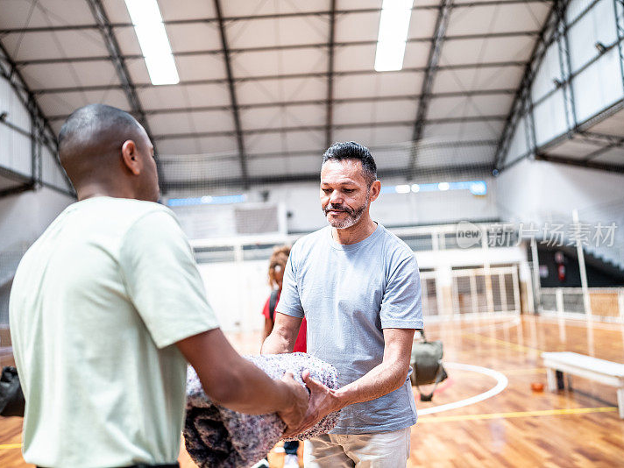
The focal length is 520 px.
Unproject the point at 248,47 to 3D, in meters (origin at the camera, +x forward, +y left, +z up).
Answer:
(16.94, 2.09, 6.12)

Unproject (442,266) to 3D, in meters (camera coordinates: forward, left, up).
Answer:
(19.45, -4.87, -1.23)

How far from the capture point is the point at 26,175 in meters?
17.5

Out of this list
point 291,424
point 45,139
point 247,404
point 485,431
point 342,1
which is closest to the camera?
point 247,404

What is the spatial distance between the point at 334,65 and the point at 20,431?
15202 millimetres

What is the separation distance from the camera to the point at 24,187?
1795 centimetres

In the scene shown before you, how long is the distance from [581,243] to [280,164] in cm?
1180

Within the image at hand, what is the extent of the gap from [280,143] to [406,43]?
623 cm

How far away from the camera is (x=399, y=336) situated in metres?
1.65

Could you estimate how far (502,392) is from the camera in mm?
6429

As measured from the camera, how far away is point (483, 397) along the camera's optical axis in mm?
6215

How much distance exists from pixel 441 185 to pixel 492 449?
18.8 meters

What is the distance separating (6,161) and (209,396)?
60.0ft

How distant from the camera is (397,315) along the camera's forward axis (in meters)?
1.67

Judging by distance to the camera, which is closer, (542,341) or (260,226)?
(542,341)

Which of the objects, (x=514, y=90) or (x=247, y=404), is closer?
(x=247, y=404)

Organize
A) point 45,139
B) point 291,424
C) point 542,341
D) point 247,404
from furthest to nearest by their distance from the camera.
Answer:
1. point 45,139
2. point 542,341
3. point 291,424
4. point 247,404

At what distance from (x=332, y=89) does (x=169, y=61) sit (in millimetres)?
5768

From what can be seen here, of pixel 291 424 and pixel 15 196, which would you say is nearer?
pixel 291 424

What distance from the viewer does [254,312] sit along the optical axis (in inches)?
709

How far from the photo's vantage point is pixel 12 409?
3190 millimetres

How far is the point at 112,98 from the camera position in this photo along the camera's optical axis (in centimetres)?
1795

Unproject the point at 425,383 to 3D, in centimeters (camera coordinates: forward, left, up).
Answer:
(416, -91, -120)
